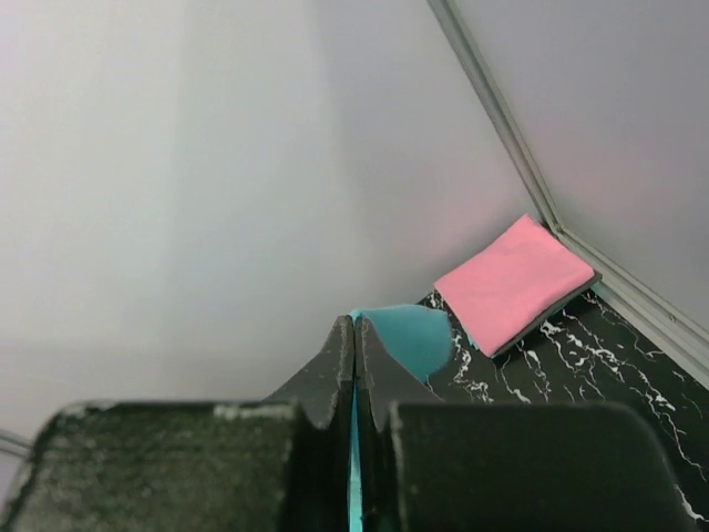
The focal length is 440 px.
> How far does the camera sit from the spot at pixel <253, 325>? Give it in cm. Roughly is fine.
about 92 centimetres
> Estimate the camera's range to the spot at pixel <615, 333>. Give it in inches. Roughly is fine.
about 27 inches
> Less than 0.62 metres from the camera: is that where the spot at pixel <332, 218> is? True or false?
false
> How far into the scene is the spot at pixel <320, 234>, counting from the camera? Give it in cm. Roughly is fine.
about 84 centimetres
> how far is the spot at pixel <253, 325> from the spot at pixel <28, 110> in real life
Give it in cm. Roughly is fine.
about 52 centimetres
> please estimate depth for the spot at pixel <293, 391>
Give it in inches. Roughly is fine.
about 3 inches
